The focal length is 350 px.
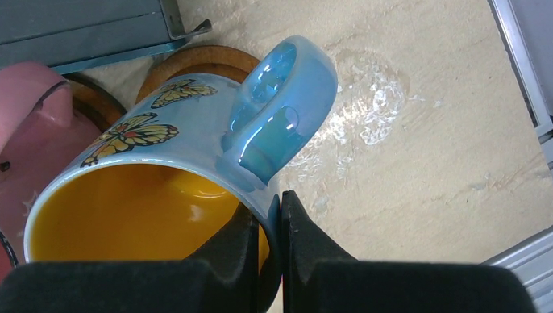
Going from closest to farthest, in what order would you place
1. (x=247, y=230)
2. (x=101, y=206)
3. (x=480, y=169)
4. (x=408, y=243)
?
(x=247, y=230), (x=101, y=206), (x=480, y=169), (x=408, y=243)

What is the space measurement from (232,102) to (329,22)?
122mm

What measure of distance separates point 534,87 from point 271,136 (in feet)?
0.885

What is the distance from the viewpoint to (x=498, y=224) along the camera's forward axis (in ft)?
1.001

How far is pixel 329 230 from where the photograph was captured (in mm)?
293

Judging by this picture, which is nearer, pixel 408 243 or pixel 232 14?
pixel 232 14

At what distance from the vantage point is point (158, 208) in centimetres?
16.2

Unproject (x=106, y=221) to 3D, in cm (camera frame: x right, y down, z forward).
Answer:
(-6.9, 2.6, 14.0)

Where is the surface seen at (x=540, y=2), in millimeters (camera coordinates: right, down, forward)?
(195, -114, 257)

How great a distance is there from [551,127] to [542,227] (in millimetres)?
90

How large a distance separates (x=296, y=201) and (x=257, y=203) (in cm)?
2.3

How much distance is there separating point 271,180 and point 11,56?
163 millimetres

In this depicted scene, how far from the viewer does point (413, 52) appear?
0.244 metres

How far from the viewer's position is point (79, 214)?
0.128 metres

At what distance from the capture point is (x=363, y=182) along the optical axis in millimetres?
279

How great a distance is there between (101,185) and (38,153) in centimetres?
5.7

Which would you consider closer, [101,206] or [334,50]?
[101,206]

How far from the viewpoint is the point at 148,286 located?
0.107 ft

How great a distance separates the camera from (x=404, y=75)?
0.249 metres

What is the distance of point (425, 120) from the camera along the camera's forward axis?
263 millimetres

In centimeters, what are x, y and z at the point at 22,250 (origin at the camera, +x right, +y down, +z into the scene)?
(-10.2, 3.7, 13.7)

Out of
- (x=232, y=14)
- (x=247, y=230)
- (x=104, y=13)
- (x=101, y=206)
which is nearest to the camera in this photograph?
(x=247, y=230)

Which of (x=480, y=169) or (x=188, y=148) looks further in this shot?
(x=480, y=169)
